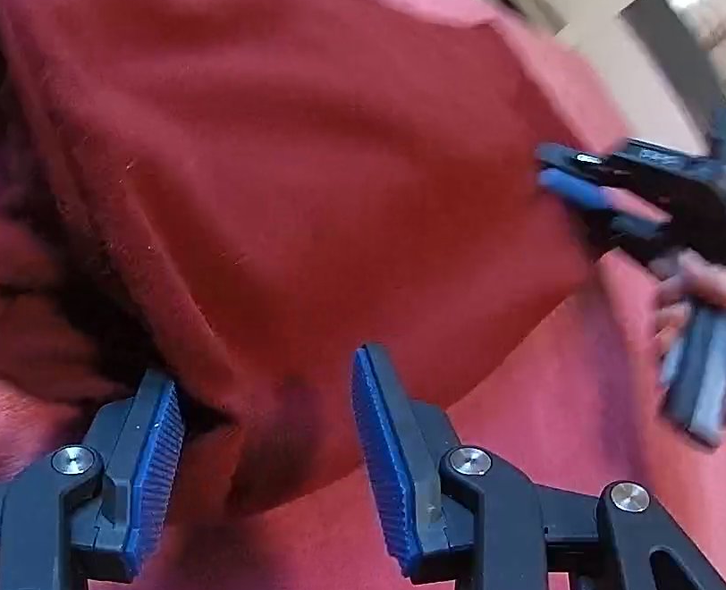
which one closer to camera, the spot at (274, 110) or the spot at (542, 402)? The spot at (274, 110)
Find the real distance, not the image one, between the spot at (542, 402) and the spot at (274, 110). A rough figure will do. Roughly 180 millimetres
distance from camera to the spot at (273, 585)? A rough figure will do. Roughly 117 millimetres
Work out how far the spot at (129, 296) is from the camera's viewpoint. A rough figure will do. Roughly 96 millimetres
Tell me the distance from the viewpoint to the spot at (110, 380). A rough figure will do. Roughly 101 millimetres
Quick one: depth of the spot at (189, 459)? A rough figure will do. Roughly 103 millimetres
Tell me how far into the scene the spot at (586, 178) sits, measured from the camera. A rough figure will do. Roughly 303 millimetres
